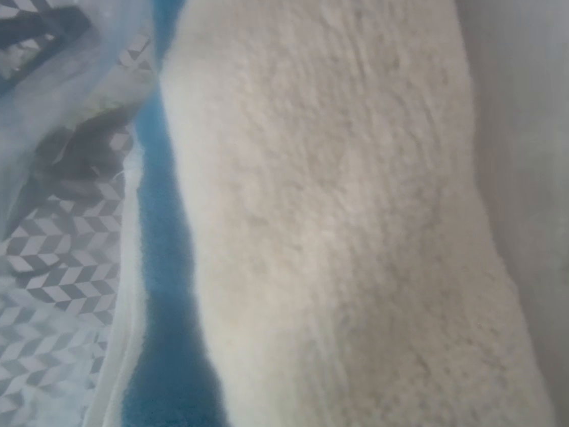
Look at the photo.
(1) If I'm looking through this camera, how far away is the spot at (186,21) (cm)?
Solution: ~6.9 cm
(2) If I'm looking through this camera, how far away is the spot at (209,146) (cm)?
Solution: ~6.7 cm
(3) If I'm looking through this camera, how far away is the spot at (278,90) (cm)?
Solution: ~6.0 cm
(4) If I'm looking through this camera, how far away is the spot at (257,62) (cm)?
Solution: ~6.1 cm
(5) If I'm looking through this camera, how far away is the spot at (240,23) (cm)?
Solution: ~6.2 cm
